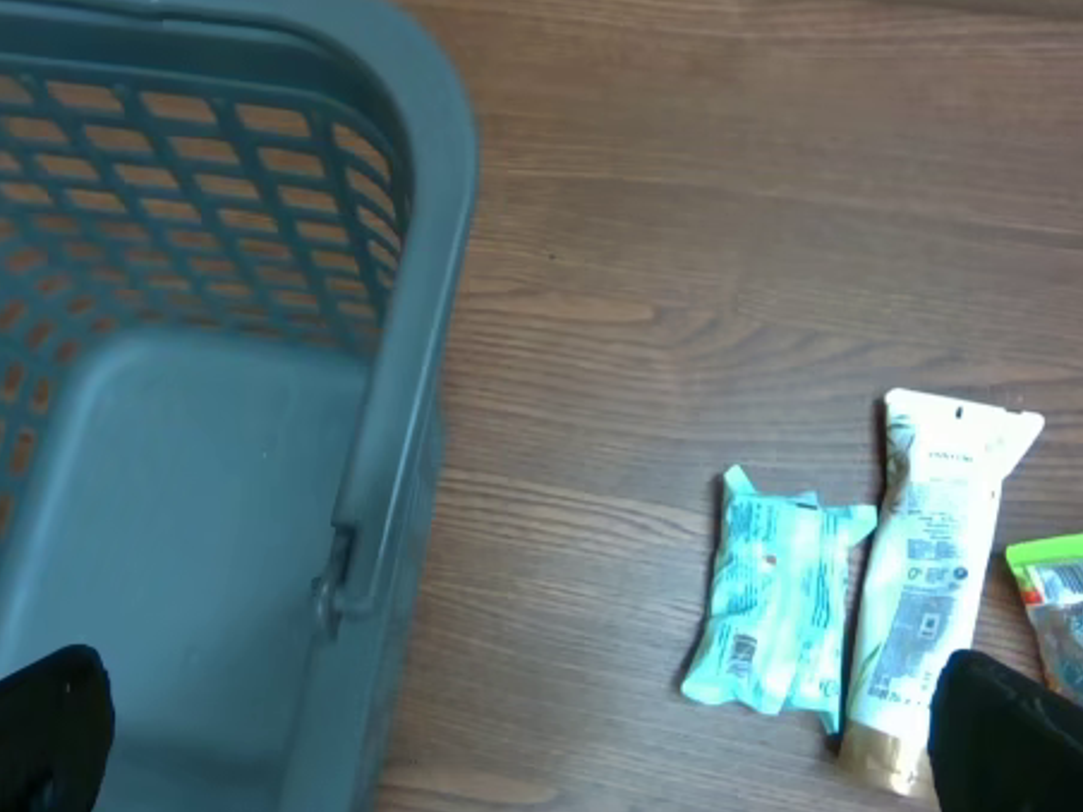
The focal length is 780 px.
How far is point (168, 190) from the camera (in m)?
0.317
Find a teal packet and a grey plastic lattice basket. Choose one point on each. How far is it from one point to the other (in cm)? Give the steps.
Teal packet: at (765, 664), depth ≈ 39.9 cm
Grey plastic lattice basket: at (111, 188), depth ≈ 32.2 cm
Gap in the image plane ≈ 37.2 cm
Depth gap = 39.9 - 32.2 = 7.7 cm
Total distance = √(gap in the image plane² + depth gap²) = √(37.2² + 7.7²) = 38.0 cm
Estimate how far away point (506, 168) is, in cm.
51.8
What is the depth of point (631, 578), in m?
0.444
